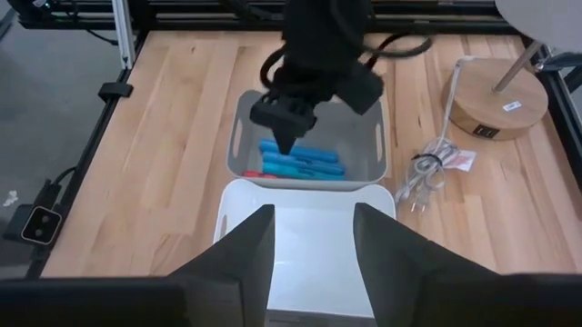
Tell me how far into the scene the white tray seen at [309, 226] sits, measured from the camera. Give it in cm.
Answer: Close to 39.5cm.
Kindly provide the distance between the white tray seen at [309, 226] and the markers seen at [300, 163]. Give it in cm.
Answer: approx 8.9cm
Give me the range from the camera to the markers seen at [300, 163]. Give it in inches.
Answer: Depth: 16.6in.
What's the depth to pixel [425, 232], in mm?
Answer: 388mm from the camera.
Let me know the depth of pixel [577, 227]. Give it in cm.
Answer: Estimated at 38.0cm.
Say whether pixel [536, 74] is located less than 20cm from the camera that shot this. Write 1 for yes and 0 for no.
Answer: 0
